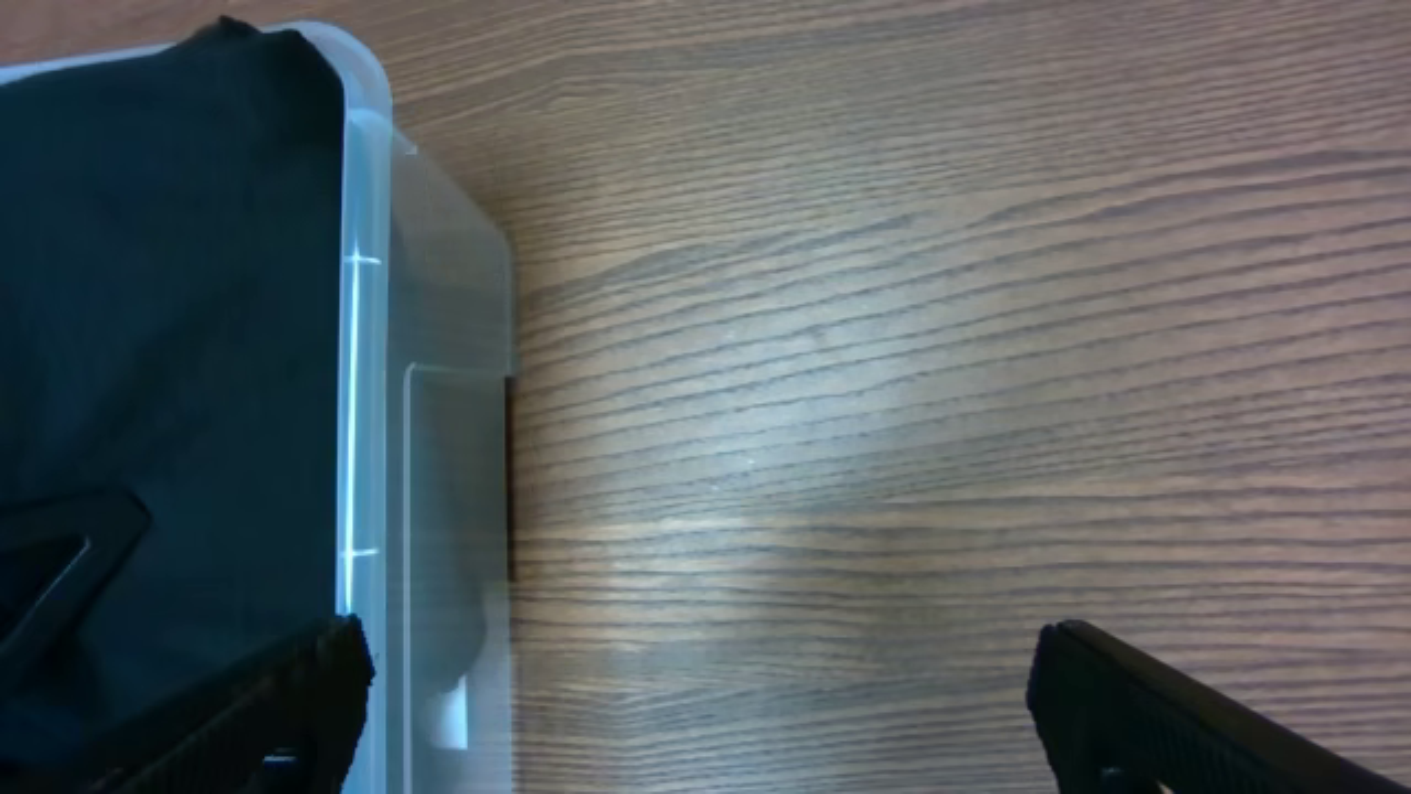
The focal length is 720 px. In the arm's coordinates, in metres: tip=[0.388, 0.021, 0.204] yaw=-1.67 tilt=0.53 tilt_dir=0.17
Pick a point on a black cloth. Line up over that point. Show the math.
Black cloth: pixel (173, 146)
Going straight down, the gripper lands at: (778, 514)
Gap right in the picture ≈ -0.178 m
Gap up in the picture ≈ 0.119 m
Picture right, in the arm's axes = (cos(yaw), sin(yaw)) = (cos(-1.67), sin(-1.67)) = (-0.099, -0.995)
Picture up, in the arm's axes = (-sin(yaw), cos(yaw)) = (0.995, -0.099)
Move = gap right × picture right + gap up × picture up = -0.178 × (-0.099, -0.995) + 0.119 × (0.995, -0.099) = (0.136, 0.165) m
New position = tip + move = (0.388, 0.021) + (0.136, 0.165) = (0.524, 0.186) m
Length of the move = √(0.136² + 0.165²) = 0.214 m
Lined up already (within 0.02 m)? 0.214 ≥ 0.02, so no
